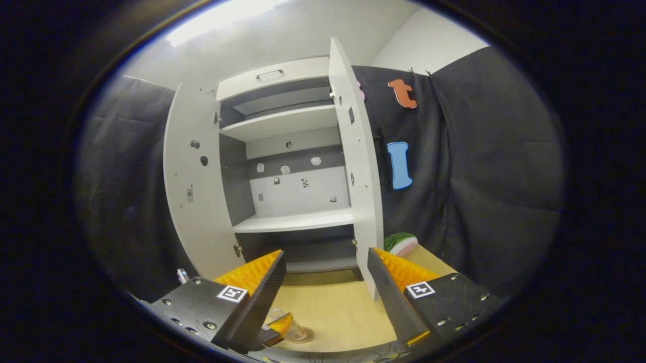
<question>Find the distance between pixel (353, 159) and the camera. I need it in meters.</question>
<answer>about 0.388 meters</answer>
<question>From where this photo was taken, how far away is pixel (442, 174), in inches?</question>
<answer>about 35.0 inches</answer>
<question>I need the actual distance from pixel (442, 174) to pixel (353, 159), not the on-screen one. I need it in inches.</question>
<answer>about 35.2 inches</answer>
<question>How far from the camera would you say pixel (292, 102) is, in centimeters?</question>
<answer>about 71.6 centimeters</answer>
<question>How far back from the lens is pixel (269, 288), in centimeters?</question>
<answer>about 8.9 centimeters</answer>
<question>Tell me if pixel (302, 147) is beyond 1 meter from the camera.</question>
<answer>no</answer>
